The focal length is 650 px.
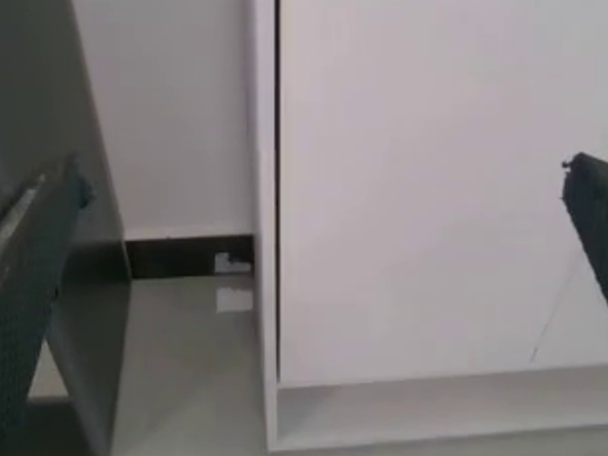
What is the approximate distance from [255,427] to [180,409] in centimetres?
6.3

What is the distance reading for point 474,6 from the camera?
0.26 m

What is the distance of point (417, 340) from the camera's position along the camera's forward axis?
0.43m

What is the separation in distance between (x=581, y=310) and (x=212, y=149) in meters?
0.31

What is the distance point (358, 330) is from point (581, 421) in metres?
0.24

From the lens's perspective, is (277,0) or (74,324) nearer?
(277,0)

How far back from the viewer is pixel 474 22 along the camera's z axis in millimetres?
269

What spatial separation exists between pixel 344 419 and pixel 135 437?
0.17 m

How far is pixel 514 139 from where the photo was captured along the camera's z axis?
31.6 cm

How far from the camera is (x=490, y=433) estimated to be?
0.53 metres

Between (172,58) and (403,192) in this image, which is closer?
(403,192)

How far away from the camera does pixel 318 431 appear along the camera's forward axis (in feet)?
1.70

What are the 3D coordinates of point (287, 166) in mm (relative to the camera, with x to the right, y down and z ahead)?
(-9, -30, 313)

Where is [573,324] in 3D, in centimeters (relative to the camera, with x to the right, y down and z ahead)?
(17.8, 6.4, 44.0)

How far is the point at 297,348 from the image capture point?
1.372 ft

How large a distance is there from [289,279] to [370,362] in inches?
4.12

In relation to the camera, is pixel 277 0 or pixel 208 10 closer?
pixel 277 0

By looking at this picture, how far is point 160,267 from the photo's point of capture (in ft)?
2.01

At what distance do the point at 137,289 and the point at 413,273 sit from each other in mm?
322

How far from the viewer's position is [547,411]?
1.747 ft

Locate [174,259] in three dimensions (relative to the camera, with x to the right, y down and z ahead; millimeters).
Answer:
(-123, 29, 609)
